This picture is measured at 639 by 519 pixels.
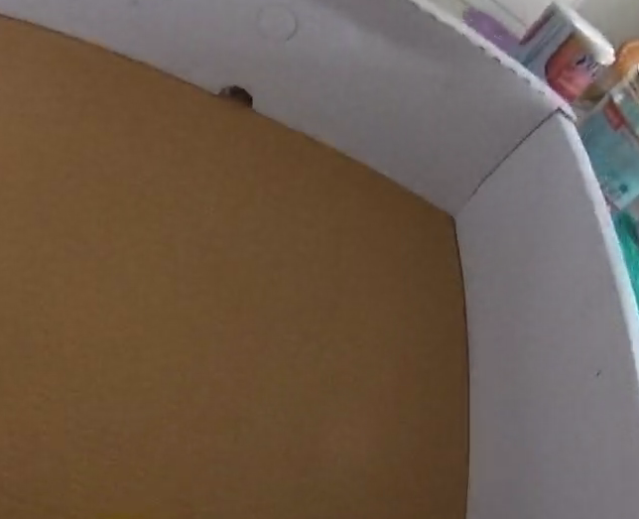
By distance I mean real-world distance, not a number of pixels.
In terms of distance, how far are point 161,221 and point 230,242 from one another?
3.0 cm

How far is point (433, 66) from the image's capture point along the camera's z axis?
0.296 meters

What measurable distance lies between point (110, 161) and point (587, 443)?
0.702ft

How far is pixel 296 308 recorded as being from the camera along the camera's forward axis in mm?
248

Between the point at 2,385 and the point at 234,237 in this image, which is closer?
the point at 2,385

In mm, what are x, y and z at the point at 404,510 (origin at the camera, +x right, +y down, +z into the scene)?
(36, 93, 221)

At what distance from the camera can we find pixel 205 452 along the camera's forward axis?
19.0 cm

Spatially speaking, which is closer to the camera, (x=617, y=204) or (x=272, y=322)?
(x=272, y=322)

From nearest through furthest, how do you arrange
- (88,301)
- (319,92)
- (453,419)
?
(88,301) < (453,419) < (319,92)

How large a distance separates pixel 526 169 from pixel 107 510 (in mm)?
258

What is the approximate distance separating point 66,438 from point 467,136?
252 mm

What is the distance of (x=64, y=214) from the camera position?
8.49 inches

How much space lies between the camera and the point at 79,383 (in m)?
0.181

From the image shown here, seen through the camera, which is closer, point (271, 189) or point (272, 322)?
point (272, 322)

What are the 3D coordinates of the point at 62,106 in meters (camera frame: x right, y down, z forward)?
(-0.107, -0.072, 0.249)

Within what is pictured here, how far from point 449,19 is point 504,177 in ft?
0.291

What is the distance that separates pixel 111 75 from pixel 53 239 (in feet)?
0.357

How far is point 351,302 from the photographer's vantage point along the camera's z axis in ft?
0.876

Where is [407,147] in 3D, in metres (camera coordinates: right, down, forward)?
(0.050, -0.062, 0.332)

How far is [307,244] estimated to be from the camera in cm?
27.3

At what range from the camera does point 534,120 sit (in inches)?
12.16

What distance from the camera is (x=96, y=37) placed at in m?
0.288

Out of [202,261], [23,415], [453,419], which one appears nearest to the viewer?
[23,415]
